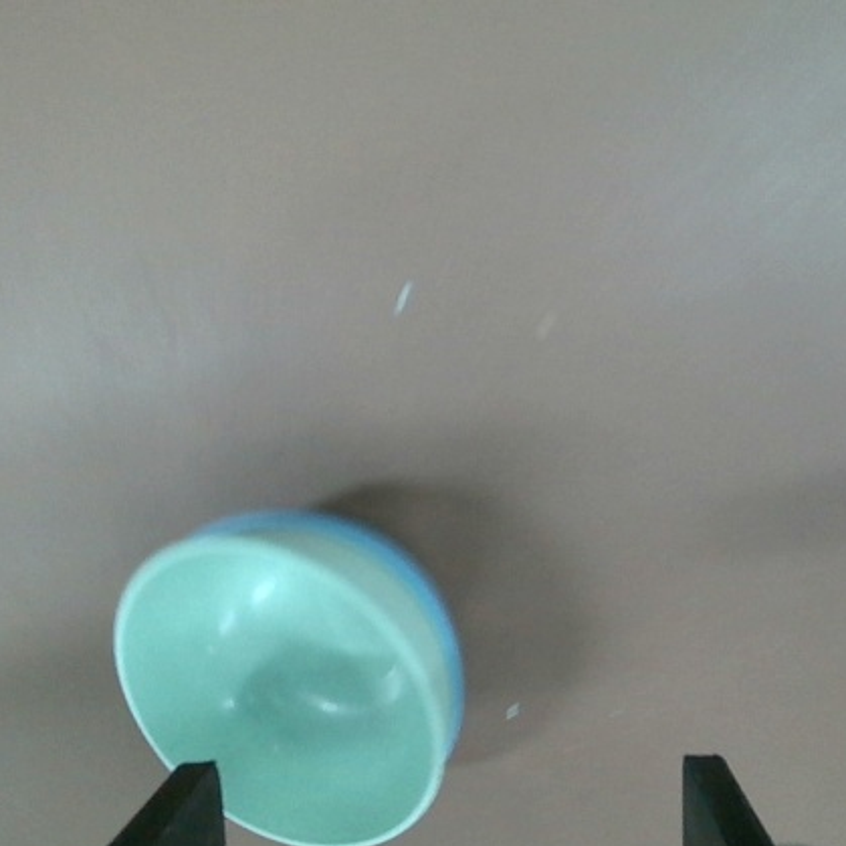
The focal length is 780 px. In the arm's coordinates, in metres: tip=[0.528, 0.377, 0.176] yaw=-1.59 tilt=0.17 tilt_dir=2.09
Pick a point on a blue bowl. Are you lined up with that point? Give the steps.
Blue bowl: at (427, 590)
Going straight down, the gripper lands at: (537, 542)
Error right in the picture ≈ -0.041 m
Error up in the picture ≈ -0.011 m
Picture right, in the arm's axes = (cos(yaw), sin(yaw)) = (cos(-1.59), sin(-1.59)) = (-0.019, -1.000)
Picture up, in the arm's axes = (-sin(yaw), cos(yaw)) = (1.000, -0.019)
Move = error right × picture right + error up × picture up = -0.041 × (-0.019, -1.000) + (-0.011) × (1.000, -0.019) = (-0.010, 0.041) m
New position = tip + move = (0.528, 0.377) + (-0.010, 0.041) = (0.518, 0.418) m
Distance to move = √((-0.010)² + 0.041²) = 0.042 m
Lined up (within 0.02 m)? 0.042 ≥ 0.02, so no
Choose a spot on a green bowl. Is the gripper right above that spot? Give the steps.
Green bowl: at (283, 689)
Going straight down, the gripper lands at: (537, 542)
Error right in the picture ≈ -0.108 m
Error up in the picture ≈ -0.061 m
Picture right, in the arm's axes = (cos(yaw), sin(yaw)) = (cos(-1.59), sin(-1.59)) = (-0.019, -1.000)
Picture up, in the arm's axes = (-sin(yaw), cos(yaw)) = (1.000, -0.019)
Move = error right × picture right + error up × picture up = -0.108 × (-0.019, -1.000) + (-0.061) × (1.000, -0.019) = (-0.059, 0.109) m
New position = tip + move = (0.528, 0.377) + (-0.059, 0.109) = (0.469, 0.486) m
Distance to move = √((-0.059)² + 0.109²) = 0.124 m
Lined up (within 0.02 m)? 0.124 ≥ 0.02, so no
